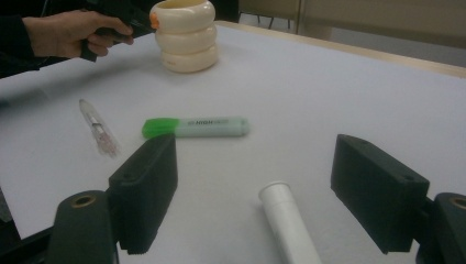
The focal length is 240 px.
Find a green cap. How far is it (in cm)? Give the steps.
Location: (157, 127)
Edge pixels: (142, 130), (178, 122)
Span in pixels = √((178 - 142)² + (130 - 122)²) = 37 px
Real span ≈ 4.2 cm
Depth = focal length · real span / span in pixels = 240 · 4.2 / 37 = 27.2 cm
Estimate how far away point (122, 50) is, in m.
0.505
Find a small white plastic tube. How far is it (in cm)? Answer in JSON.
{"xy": [298, 252], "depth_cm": 14.8}
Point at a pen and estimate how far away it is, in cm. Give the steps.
Location: (211, 127)
Edge pixels: (143, 128), (248, 125)
Span in pixels = √((248 - 143)² + (128 - 125)²) = 105 px
Real span ≈ 12.1 cm
Depth = focal length · real span / span in pixels = 240 · 12.1 / 105 = 27.7 cm
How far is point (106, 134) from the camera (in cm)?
28.7
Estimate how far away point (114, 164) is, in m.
0.248
